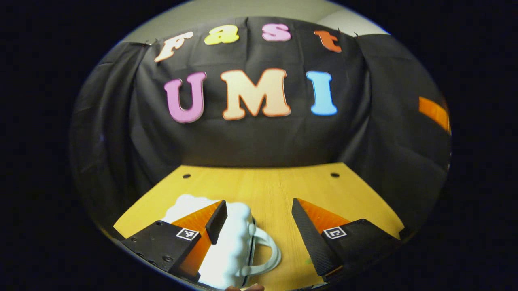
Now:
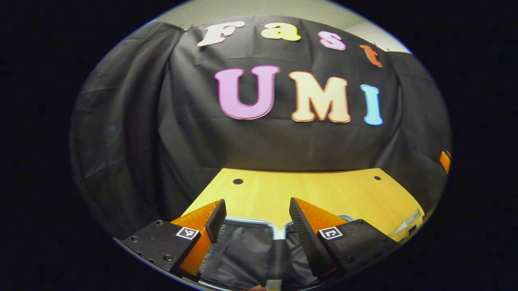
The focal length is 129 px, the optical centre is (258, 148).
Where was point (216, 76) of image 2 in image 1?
[164, 87]
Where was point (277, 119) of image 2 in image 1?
[214, 118]
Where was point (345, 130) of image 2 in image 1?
[286, 123]
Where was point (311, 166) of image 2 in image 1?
[254, 162]
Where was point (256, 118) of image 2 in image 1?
[194, 121]
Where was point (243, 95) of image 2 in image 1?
[183, 102]
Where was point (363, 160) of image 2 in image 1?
[318, 155]
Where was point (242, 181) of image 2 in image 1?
[189, 176]
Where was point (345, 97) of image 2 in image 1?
[283, 88]
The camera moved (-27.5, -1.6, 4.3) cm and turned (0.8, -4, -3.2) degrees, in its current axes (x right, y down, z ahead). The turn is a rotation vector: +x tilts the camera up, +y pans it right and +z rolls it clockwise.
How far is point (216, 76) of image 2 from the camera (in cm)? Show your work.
In image 1: (164, 87)
Lens distortion: too large to triangulate
Depth ≈ 55.5 cm
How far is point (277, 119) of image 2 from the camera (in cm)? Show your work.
In image 1: (214, 118)
Lens distortion: too large to triangulate
Depth ≈ 60.4 cm
